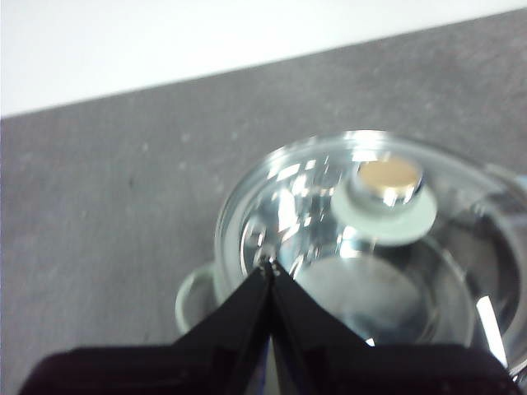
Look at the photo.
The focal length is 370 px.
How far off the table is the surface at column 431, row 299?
It's 26 millimetres up.
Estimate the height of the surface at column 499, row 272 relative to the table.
It's 90 millimetres up.
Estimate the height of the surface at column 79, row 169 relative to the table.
Its height is 0 millimetres.
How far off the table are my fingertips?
The drop is 249 millimetres.
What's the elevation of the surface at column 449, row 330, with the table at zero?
Its height is 34 millimetres.
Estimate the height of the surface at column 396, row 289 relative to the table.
It's 17 millimetres up.
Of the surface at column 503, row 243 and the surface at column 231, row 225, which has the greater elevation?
It's the surface at column 231, row 225.
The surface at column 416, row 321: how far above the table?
Its height is 16 millimetres.
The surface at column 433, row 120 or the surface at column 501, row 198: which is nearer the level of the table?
It's the surface at column 433, row 120.
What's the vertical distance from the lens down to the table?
The camera is at 362 millimetres.
